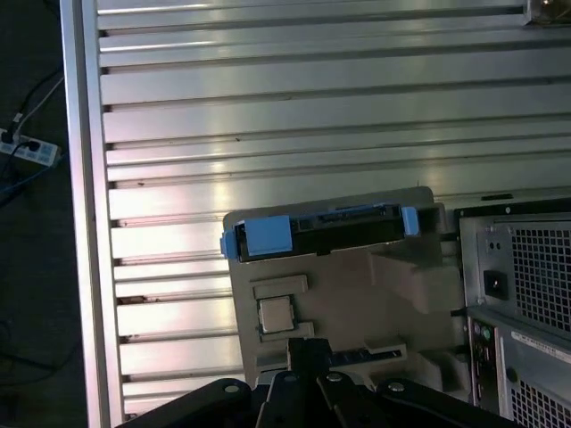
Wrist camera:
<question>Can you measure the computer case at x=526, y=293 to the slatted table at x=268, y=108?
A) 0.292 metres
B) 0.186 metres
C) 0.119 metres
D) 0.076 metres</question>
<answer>A)</answer>
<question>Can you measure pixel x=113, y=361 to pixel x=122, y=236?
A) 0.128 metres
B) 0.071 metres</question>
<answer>A)</answer>
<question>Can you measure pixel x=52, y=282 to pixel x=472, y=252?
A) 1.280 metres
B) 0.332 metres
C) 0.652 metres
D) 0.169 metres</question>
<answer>A)</answer>
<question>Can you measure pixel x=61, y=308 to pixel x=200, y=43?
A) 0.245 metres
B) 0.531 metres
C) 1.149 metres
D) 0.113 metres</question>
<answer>C)</answer>
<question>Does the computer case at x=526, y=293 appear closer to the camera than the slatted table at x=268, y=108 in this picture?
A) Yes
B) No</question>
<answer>A)</answer>
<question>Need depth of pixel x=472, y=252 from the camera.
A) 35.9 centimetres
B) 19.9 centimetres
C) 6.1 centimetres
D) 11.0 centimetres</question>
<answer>A)</answer>
